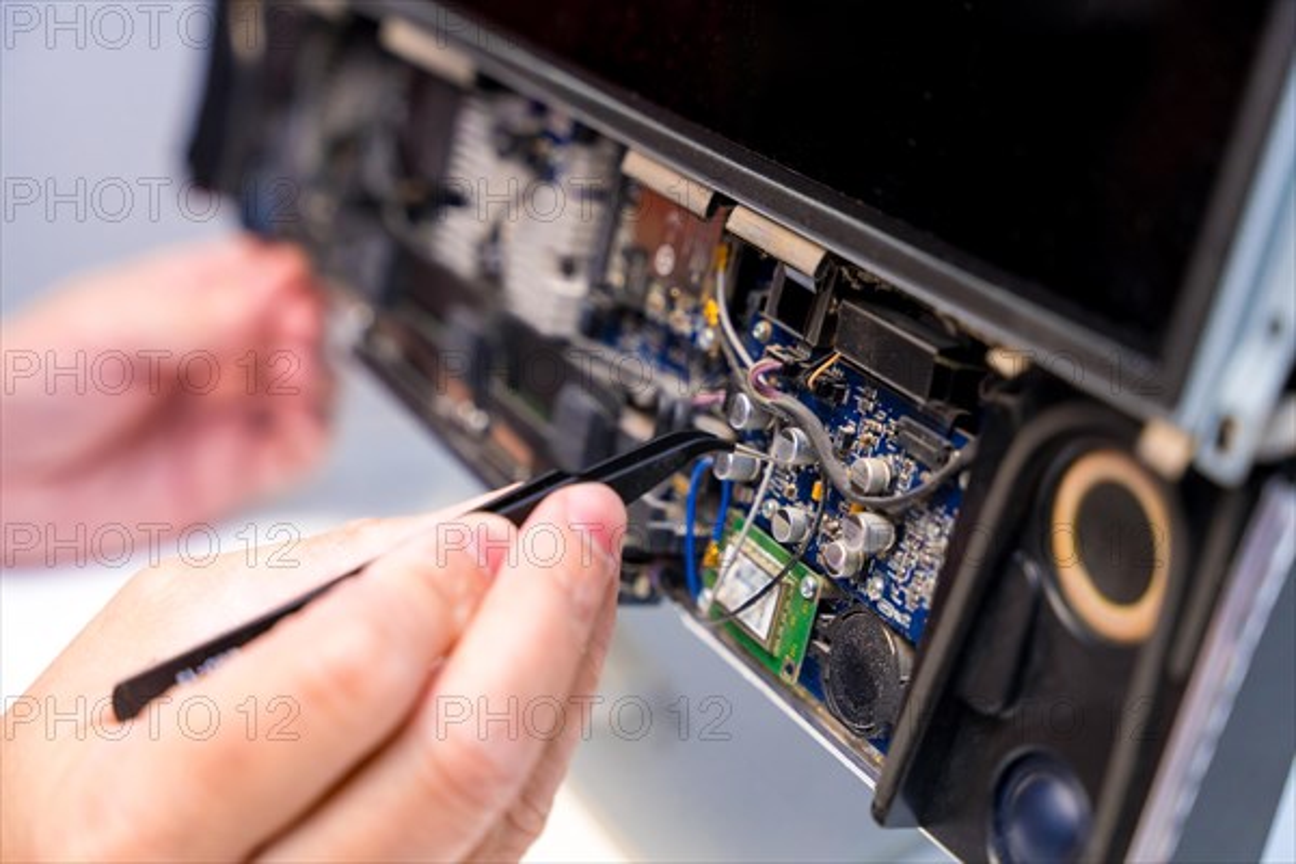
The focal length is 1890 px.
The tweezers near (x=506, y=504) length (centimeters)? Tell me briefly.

I'd guess 11.2 cm.

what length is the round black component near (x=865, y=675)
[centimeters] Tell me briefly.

around 2.2 cm

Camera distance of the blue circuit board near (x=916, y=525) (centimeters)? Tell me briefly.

Its depth is about 32.7 cm.

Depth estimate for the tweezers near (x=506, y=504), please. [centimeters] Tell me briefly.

It's roughly 31.2 cm from the lens.

